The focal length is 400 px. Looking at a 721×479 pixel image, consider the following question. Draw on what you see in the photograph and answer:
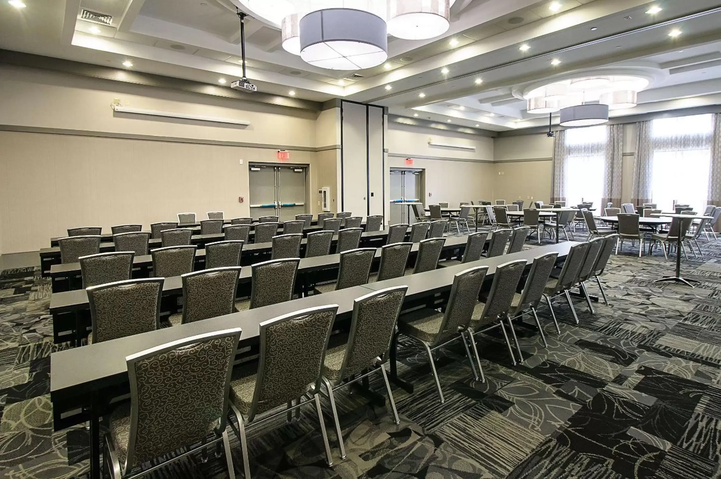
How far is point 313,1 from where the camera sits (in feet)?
19.9

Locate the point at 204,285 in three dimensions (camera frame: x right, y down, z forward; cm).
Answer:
(-117, 34, 298)

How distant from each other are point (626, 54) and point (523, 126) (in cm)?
940

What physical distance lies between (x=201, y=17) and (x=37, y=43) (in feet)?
9.45

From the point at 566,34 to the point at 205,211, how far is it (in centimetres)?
881

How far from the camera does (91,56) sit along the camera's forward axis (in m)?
7.81

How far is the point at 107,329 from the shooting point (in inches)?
104

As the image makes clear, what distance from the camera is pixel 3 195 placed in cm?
784

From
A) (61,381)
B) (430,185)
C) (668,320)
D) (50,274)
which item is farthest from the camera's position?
(430,185)

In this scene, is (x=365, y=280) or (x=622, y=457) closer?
(x=622, y=457)

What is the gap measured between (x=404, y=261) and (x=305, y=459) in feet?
8.13

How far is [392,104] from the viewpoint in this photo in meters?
12.6

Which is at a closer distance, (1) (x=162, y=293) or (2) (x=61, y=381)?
(2) (x=61, y=381)

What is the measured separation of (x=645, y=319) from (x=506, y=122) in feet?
45.0

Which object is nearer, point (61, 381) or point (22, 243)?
point (61, 381)

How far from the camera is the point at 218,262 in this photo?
179 inches

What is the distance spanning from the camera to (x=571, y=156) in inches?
642

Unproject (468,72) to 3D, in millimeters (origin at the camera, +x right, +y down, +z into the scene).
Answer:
(2543, -3902, 9320)

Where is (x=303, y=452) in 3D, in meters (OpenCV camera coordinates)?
(-0.35, 1.30, 2.43)

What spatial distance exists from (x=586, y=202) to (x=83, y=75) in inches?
611

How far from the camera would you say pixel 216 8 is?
6.99 m

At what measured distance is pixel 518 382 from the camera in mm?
3316

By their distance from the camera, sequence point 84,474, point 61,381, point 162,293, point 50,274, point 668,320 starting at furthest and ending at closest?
point 668,320 → point 50,274 → point 162,293 → point 84,474 → point 61,381
